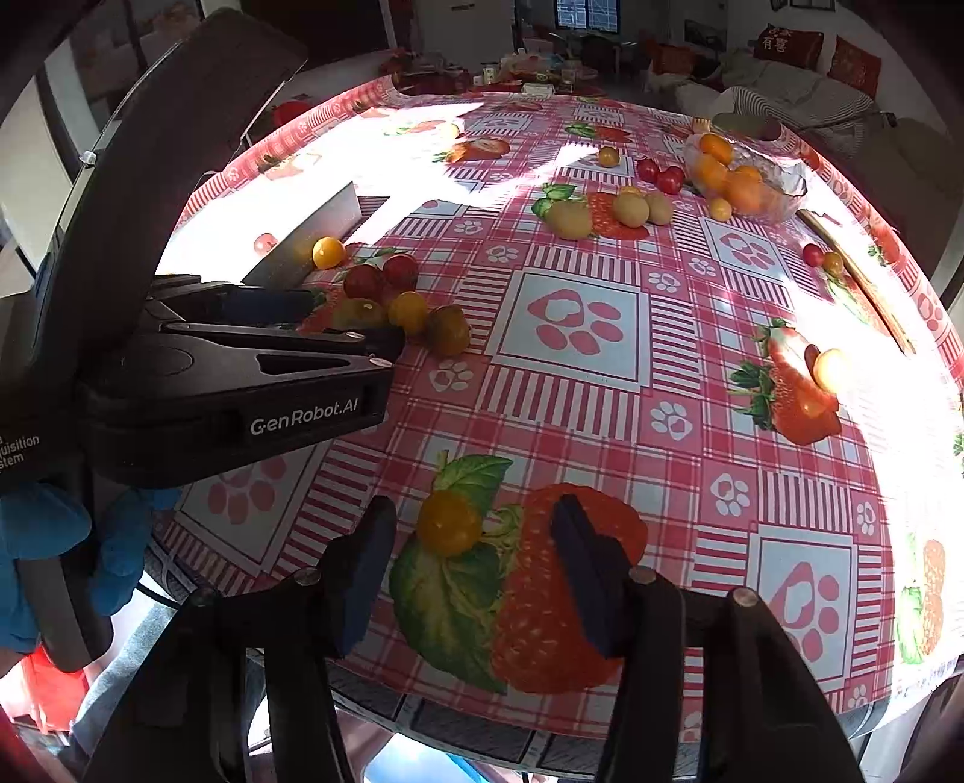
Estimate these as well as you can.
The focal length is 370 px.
Of the red tomato at column 647, row 170 and the yellow cherry tomato at column 450, row 523, the one with the larger depth is the red tomato.
Width-wise, the yellow cherry tomato at column 450, row 523 comes in at 21 millimetres.
